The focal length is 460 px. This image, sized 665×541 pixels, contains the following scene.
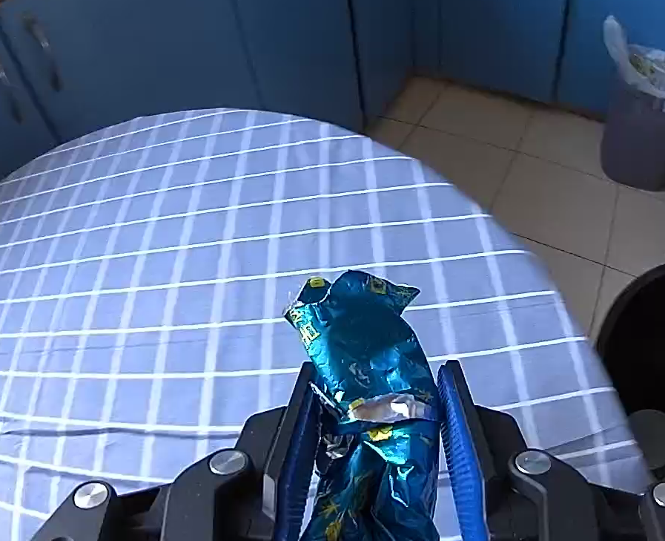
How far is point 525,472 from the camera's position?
0.233 feet

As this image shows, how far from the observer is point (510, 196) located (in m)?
1.041

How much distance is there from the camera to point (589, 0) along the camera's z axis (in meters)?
0.891

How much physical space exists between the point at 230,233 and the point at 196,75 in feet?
1.752

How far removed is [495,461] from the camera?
3.04 inches

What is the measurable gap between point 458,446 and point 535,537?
3.0 centimetres

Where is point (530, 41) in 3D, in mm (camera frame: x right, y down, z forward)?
(541, -647, 1083)

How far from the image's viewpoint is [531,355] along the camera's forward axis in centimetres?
17.7

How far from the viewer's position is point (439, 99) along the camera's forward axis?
4.318ft

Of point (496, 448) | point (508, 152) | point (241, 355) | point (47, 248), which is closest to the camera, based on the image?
point (496, 448)

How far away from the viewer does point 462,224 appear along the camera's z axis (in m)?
0.225

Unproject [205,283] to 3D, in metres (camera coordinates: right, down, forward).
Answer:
(-0.065, 0.006, 0.229)

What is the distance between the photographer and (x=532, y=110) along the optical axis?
4.061ft

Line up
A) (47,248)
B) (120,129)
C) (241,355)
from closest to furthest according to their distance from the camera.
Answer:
(241,355) → (47,248) → (120,129)

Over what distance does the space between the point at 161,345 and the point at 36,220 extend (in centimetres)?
17.7

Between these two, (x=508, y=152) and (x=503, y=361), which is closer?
(x=503, y=361)

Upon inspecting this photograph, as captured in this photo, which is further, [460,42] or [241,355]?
[460,42]

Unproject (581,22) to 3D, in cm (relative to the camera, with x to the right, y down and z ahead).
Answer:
(64.3, -66.5, 95.1)

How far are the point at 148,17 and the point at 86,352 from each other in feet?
1.722

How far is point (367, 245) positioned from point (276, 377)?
79 millimetres

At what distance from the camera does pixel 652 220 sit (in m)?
0.929

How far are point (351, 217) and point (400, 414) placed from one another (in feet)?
0.508

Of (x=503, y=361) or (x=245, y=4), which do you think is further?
(x=245, y=4)
